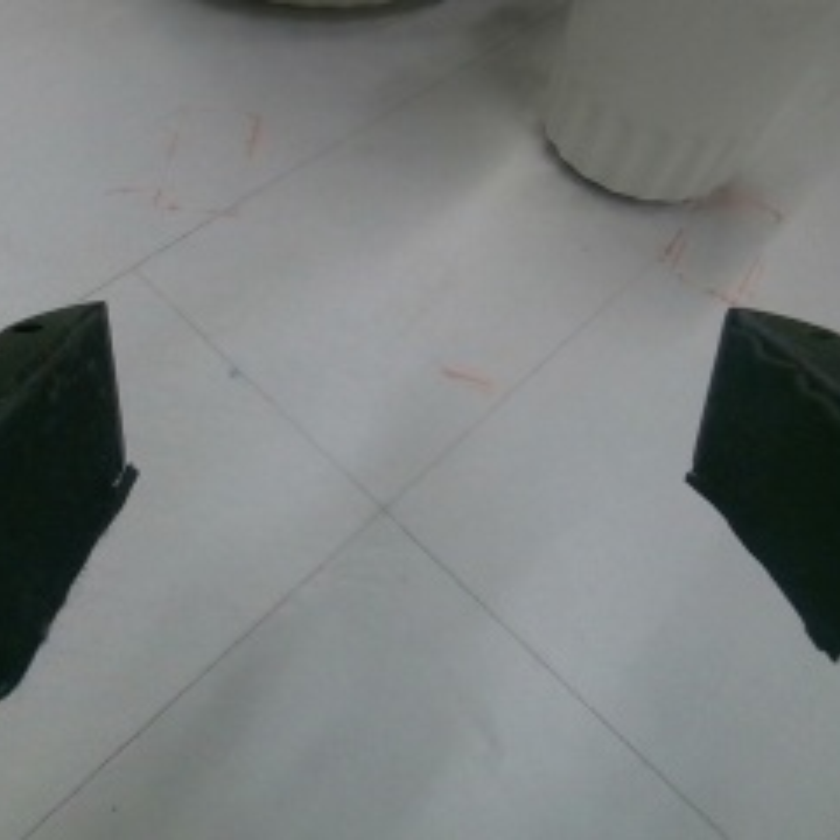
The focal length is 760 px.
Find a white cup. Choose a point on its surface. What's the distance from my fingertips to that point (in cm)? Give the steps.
Where the fingertips would meet: at (394, 387), depth ≈ 10.8 cm
White cup: at (677, 78), depth ≈ 18.7 cm
Ahead = object depth − fingertip depth = 18.7 − 10.8 = 7.9 cm
Right of the fingertips ≈ 7.4 cm
Down from the fingertips ≈ -8.0 cm
Straight-line distance = √(ahead² + right² + down²) = √(7.9² + 7.4² + (-8.0)²) = 13.5 cm
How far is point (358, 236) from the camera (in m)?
0.21
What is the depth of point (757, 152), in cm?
24.2
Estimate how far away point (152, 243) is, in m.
0.20
